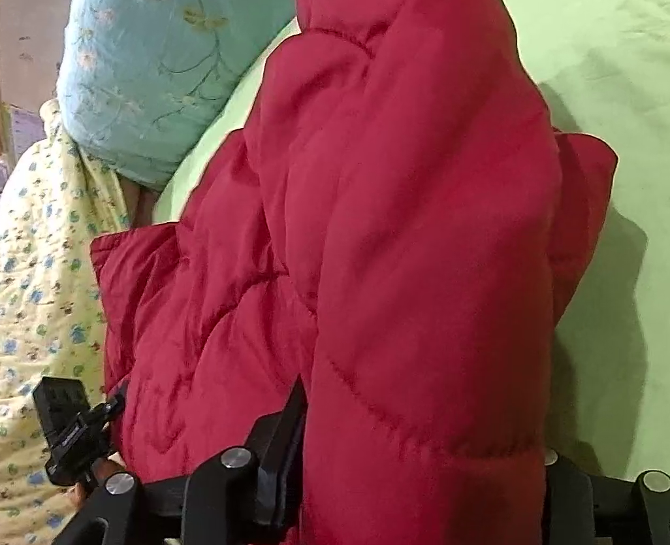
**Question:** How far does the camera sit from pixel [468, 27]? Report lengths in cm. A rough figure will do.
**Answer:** 8

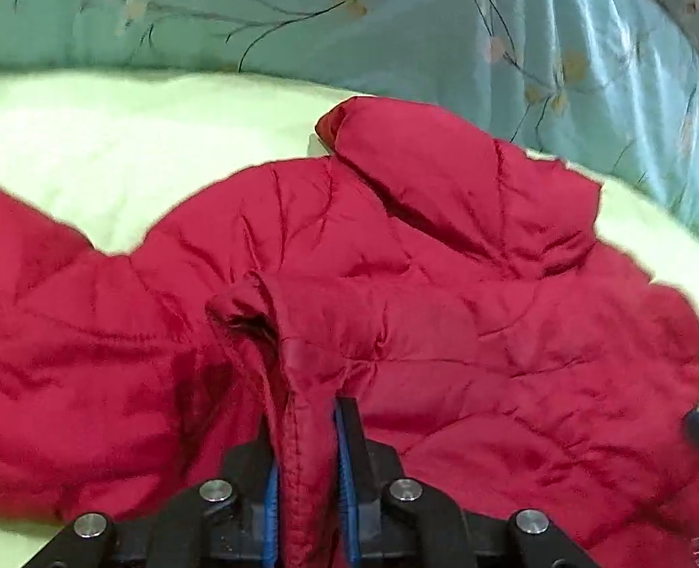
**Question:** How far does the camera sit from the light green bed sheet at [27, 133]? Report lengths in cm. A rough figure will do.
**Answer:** 24

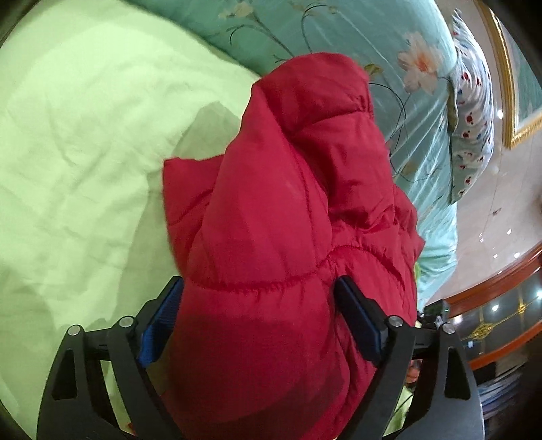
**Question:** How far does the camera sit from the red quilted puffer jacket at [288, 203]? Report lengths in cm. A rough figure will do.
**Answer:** 9

